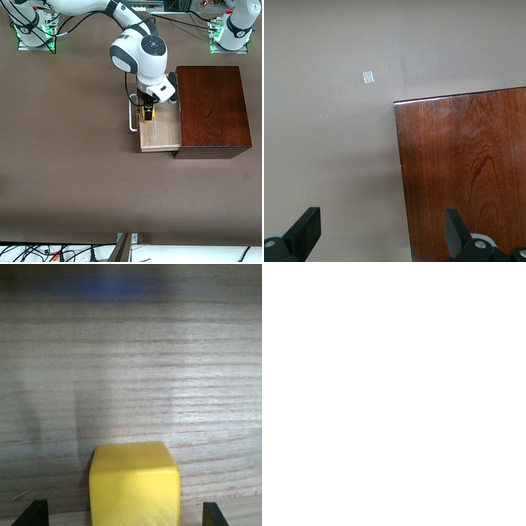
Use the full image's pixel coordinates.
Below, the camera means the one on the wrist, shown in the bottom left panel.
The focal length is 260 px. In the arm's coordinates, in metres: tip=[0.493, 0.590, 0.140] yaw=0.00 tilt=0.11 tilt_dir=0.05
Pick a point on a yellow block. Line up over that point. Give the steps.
Yellow block: at (134, 494)
Where the gripper would land: (127, 508)
Gap right in the image ≈ 0.003 m
Gap up in the image ≈ 0.017 m
Image right, in the arm's axes = (cos(yaw), sin(yaw)) = (cos(0.00), sin(0.00)) = (1.000, 0.000)
Image up, in the arm's axes = (-sin(yaw), cos(yaw)) = (0.000, 1.000)
Move = gap right * image right + gap up * image up = 0.003 * (1.000, 0.000) + 0.017 * (0.000, 1.000) = (0.003, 0.017) m
New position = tip + move = (0.493, 0.590) + (0.003, 0.017) = (0.496, 0.607) m
Length of the move = sqrt(0.003^2 + 0.017^2) = 0.017 m
Lined up before moving (within 0.02 m)? 0.017 < 0.02, so yes
